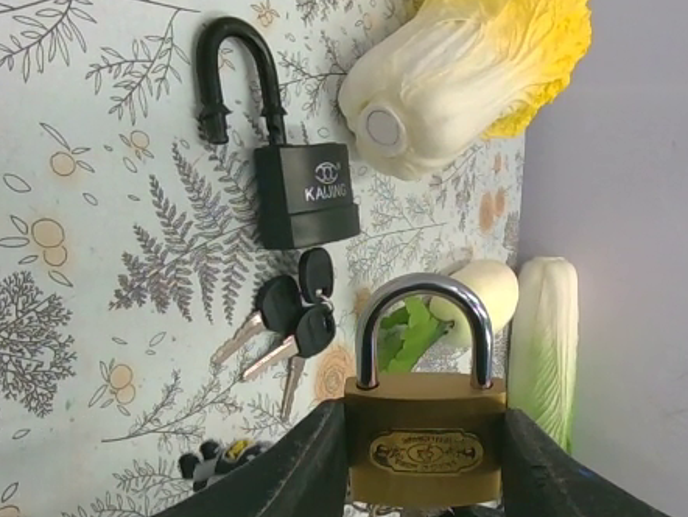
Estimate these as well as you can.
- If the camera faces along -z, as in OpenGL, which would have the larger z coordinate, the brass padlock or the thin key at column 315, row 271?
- The brass padlock.
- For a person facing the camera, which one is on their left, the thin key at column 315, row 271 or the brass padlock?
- The brass padlock.
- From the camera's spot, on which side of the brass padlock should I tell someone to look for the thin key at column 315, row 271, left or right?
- Left.
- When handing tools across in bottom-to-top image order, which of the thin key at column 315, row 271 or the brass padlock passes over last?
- The thin key.
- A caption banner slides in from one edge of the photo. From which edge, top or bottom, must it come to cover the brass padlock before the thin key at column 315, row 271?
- Bottom.
